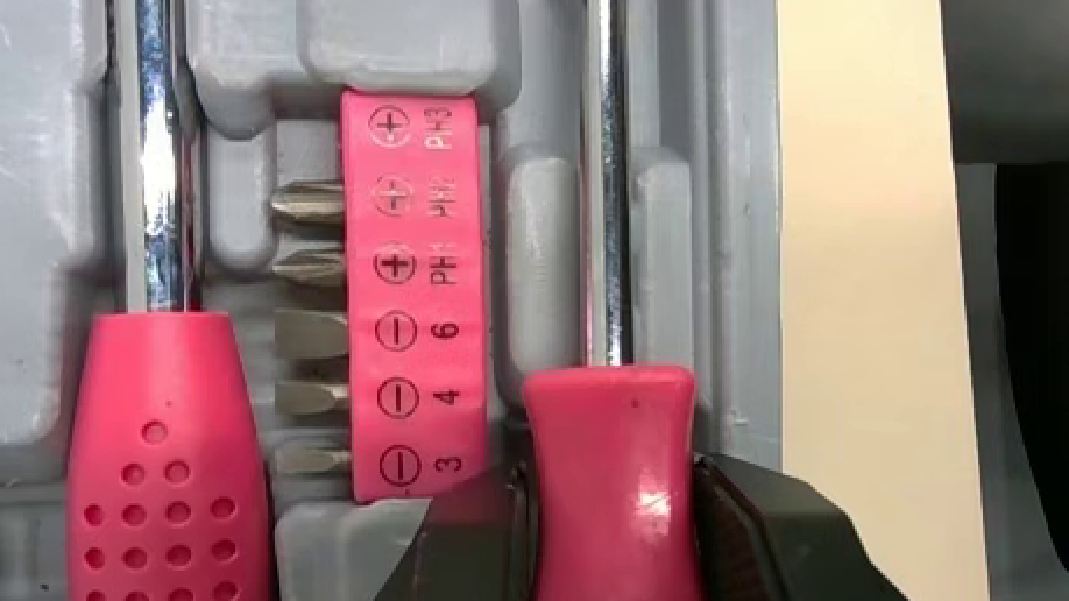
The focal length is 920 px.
- Give the pixel coordinates of a pink bit holder.
= x=413, y=292
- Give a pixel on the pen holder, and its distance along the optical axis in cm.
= Not in frame.
